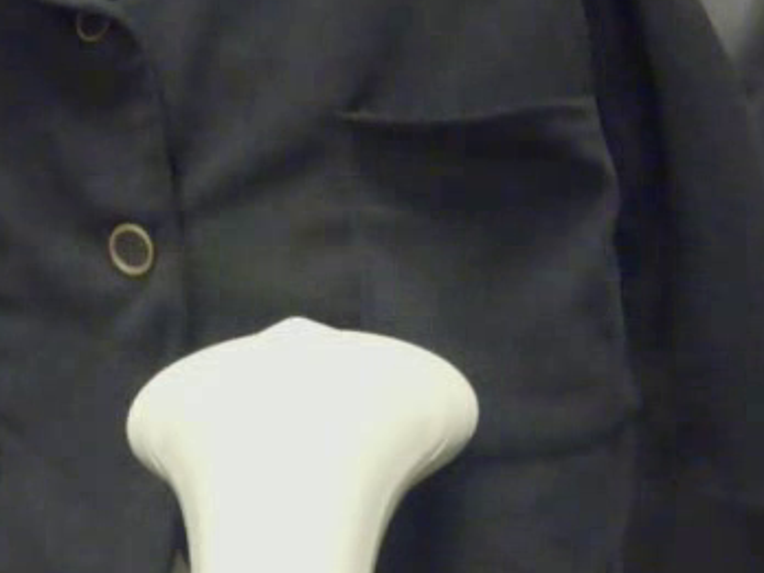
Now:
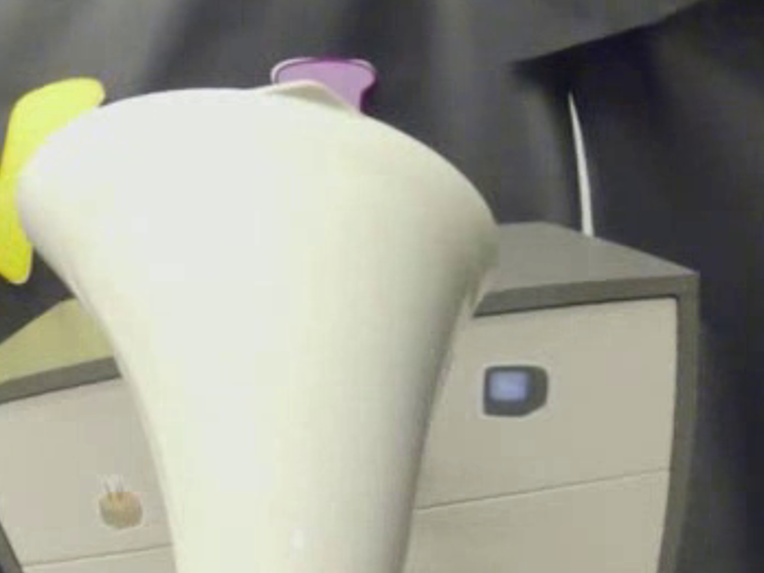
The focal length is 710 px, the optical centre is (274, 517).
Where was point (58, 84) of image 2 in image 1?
hidden
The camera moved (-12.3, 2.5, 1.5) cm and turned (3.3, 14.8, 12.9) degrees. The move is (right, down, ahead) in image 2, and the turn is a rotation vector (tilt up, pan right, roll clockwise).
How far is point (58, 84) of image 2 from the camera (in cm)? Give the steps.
Match in image 1: hidden, so can't triangulate
Depth by eye ~ 53.0 cm
